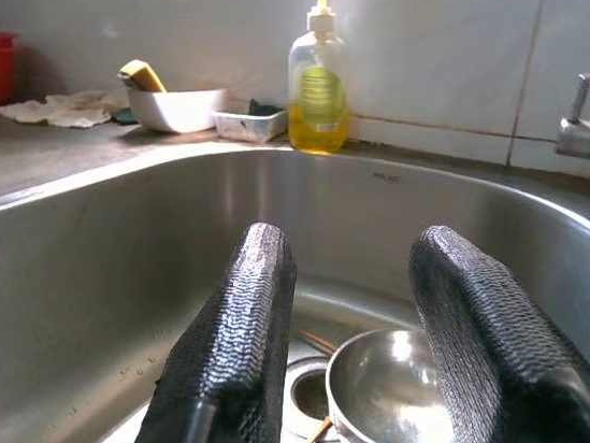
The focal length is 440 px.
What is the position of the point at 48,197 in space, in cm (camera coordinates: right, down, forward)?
(-20.9, -2.1, 38.1)

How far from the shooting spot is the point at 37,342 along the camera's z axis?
39.3 cm

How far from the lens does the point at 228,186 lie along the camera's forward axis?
52.7cm

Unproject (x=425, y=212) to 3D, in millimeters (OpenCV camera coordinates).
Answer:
(144, -10, 475)

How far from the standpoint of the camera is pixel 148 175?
0.464 metres

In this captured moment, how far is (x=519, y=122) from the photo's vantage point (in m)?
0.454

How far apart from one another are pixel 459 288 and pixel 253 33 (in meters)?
0.584

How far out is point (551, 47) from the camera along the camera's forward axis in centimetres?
41.6

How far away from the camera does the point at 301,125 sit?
51.6 centimetres

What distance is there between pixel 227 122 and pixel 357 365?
0.328 metres

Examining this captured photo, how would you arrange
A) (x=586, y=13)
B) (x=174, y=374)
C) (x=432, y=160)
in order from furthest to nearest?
(x=432, y=160) > (x=586, y=13) > (x=174, y=374)

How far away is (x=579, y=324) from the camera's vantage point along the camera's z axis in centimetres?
33.4

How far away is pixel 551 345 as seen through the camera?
6.1 centimetres

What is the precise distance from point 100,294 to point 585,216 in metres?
0.451

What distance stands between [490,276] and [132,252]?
440mm

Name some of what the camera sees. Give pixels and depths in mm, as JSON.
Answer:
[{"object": "bowl", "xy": [391, 399], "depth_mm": 409}]

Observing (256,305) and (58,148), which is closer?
(256,305)

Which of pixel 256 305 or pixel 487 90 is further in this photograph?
pixel 487 90
